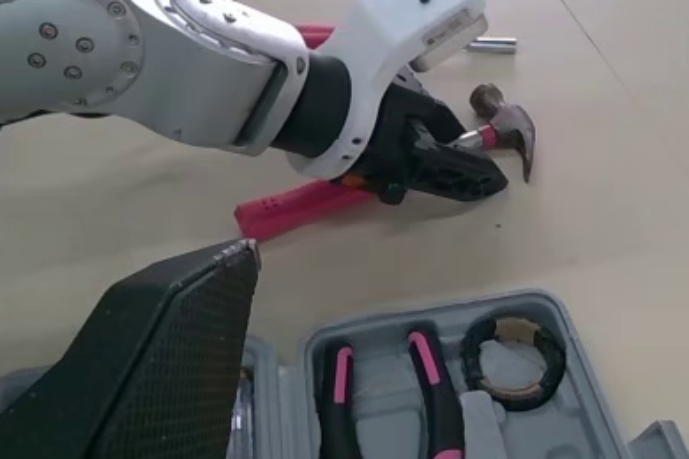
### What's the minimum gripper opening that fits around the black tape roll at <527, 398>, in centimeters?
4.4

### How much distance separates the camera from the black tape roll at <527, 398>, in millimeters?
275

